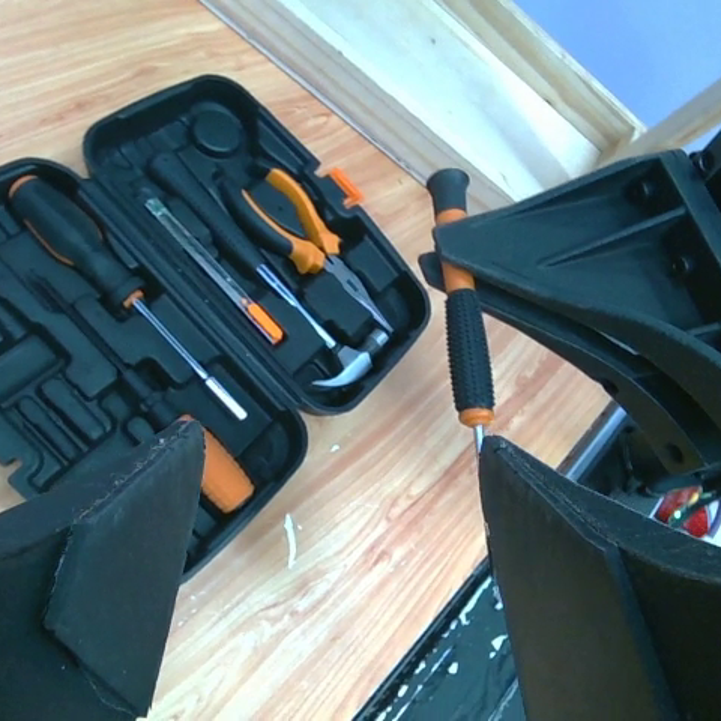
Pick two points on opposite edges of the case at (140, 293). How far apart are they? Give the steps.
Real size ≈ 25.2 cm
Endpoints: (14, 162), (301, 460)
Apparent size = √((301 − 14)² + (460 − 162)²) = 414 px
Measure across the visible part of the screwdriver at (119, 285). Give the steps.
Real size ≈ 19.8 cm
Endpoints: (15, 181), (247, 412)
Apparent size = √((247 − 15)² + (412 − 181)²) = 327 px
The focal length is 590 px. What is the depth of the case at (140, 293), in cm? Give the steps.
Distance = focal length × real size ÷ apparent size = 590 × 25.2 ÷ 414 = 35.9 cm
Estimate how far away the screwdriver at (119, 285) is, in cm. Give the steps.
Distance = focal length × real size ÷ apparent size = 590 × 19.8 ÷ 327 = 35.7 cm
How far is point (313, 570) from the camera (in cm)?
38.6
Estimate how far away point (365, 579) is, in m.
0.40
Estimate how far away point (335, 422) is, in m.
0.42
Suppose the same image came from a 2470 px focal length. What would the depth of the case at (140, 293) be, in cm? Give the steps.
Distance = focal length × real size ÷ apparent size = 2470 × 25.2 ÷ 414 = 150.3 cm
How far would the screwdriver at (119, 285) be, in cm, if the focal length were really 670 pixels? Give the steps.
Distance = focal length × real size ÷ apparent size = 670 × 19.8 ÷ 327 = 40.6 cm
